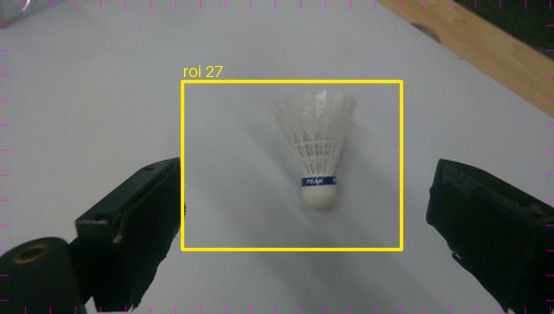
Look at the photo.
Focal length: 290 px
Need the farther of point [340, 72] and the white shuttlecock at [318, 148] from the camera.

point [340, 72]

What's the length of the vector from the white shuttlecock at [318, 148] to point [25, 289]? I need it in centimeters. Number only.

16.9

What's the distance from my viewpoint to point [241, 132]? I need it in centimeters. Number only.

24.2

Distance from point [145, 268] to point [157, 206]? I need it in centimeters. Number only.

1.5

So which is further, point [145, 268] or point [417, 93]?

point [417, 93]

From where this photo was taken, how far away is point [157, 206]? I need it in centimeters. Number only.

7.4

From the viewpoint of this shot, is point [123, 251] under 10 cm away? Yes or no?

Yes

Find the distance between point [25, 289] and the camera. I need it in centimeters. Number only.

5.0

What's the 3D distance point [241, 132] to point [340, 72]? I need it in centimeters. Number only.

11.3

